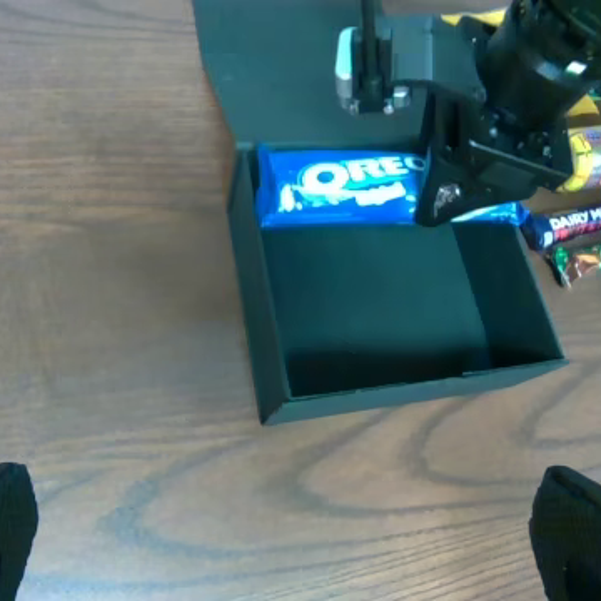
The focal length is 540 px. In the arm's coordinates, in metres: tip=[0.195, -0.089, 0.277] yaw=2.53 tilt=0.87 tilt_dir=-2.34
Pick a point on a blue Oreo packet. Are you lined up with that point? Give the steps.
Blue Oreo packet: at (326, 186)
Where the gripper would land if it went straight down: (192, 521)
Error right in the picture: about 0.069 m
Error up in the picture: about 0.210 m
Picture right, in the arm's axes = (cos(yaw), sin(yaw)) = (cos(2.53), sin(2.53)) = (-0.819, 0.574)
Picture up, in the arm's axes = (-sin(yaw), cos(yaw)) = (-0.574, -0.819)
Move = error right * picture right + error up * picture up = 0.069 * (-0.819, 0.574) + 0.210 * (-0.574, -0.819) = (-0.177, -0.132) m
New position = tip + move = (0.195, -0.089) + (-0.177, -0.132) = (0.018, -0.221) m
Length of the move = sqrt((-0.177)^2 + (-0.132)^2) = 0.221 m
Lined up (within 0.02 m)? 0.221 >= 0.02, so no
